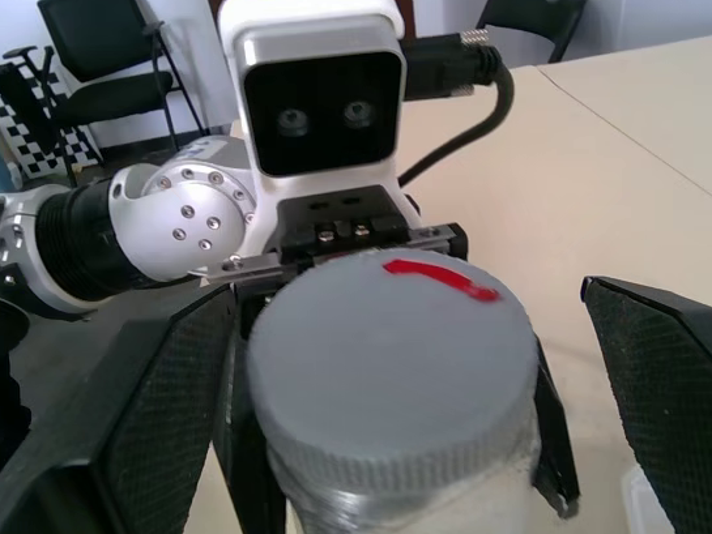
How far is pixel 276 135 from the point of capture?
0.458 feet

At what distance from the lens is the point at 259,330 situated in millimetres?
86

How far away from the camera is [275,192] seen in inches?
6.32

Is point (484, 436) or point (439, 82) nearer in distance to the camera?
point (484, 436)

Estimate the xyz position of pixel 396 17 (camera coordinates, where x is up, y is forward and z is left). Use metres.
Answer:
(0.063, 0.128, -0.010)

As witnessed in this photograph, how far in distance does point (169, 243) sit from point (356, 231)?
12.4cm

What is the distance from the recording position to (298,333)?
0.277ft

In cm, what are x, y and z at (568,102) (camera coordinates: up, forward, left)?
(17.8, 54.1, -23.0)

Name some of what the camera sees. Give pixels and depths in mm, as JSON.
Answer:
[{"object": "grey lid", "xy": [393, 362], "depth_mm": 78}]

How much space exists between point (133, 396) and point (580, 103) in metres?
0.577

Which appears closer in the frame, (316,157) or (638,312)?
(638,312)

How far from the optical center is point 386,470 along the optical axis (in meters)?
0.067

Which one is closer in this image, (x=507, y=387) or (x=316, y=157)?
(x=507, y=387)

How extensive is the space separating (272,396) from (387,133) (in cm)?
9.6

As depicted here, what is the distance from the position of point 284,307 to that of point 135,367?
0.029m

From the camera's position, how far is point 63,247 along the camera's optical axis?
0.246 meters

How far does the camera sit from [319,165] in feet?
0.505

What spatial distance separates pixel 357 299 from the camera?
0.294ft
